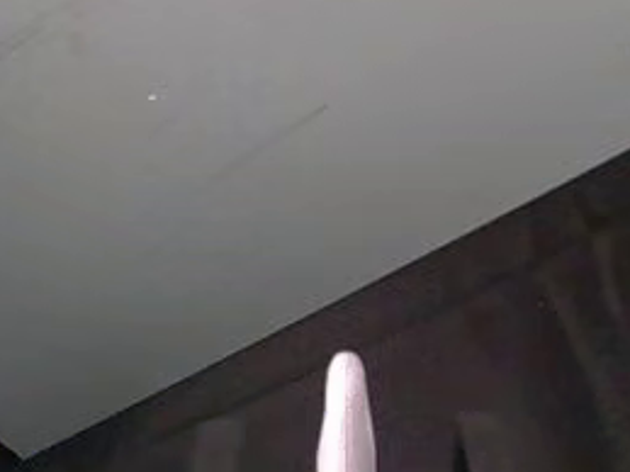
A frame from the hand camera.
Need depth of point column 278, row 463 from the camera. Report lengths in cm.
approximately 44.5 cm
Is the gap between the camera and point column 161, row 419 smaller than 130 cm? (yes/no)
yes
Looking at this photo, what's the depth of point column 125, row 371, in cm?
approximately 98.4 cm
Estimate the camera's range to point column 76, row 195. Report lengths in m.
approximately 0.845 m
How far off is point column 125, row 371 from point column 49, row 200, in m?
approximately 0.218 m
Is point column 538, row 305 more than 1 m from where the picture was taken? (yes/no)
no
